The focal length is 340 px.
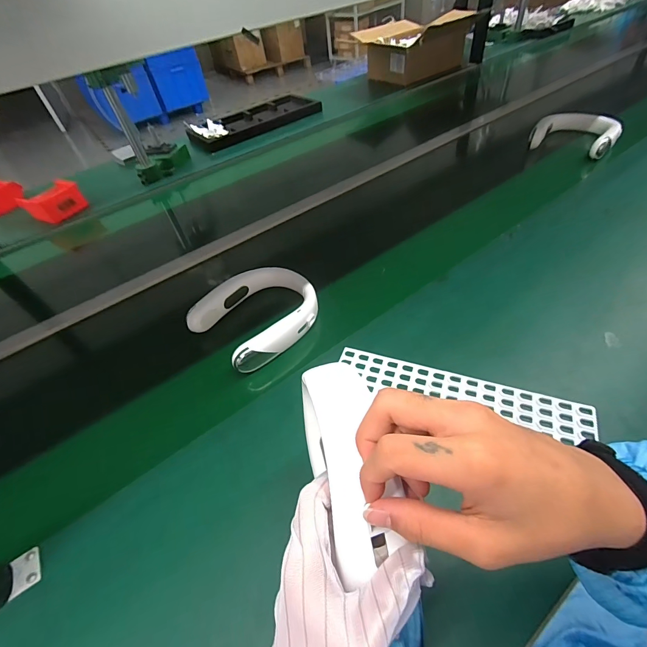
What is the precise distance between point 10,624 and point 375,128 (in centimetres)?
176.9

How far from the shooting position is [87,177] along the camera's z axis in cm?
116.1

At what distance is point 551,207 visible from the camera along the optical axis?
744 mm

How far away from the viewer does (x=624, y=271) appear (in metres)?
0.594

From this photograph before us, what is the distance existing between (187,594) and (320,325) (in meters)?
0.417

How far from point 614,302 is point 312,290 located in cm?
49.6

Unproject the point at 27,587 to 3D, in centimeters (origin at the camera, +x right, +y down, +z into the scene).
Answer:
(-32.7, 29.3, 37.7)

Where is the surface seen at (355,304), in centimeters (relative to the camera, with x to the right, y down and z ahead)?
(6.0, -3.5, 64.1)

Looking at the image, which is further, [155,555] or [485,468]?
[155,555]

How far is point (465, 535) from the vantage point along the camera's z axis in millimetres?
160

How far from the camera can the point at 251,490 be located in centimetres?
41.3

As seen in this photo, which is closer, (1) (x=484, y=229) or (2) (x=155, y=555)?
(2) (x=155, y=555)

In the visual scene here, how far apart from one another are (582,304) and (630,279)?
0.100m

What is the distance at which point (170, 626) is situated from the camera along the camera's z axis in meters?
0.353

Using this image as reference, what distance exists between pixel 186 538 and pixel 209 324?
0.332 m

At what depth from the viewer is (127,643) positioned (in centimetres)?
34.7

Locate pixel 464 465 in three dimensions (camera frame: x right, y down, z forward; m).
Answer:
(0.063, 0.064, 0.151)

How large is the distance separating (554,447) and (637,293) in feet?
1.800

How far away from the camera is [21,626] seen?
35.5 cm

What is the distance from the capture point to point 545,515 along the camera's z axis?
152 millimetres

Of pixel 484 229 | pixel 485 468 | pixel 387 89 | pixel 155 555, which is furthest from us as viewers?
pixel 387 89

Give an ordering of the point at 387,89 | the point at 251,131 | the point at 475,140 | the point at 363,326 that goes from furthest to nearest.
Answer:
1. the point at 475,140
2. the point at 387,89
3. the point at 251,131
4. the point at 363,326
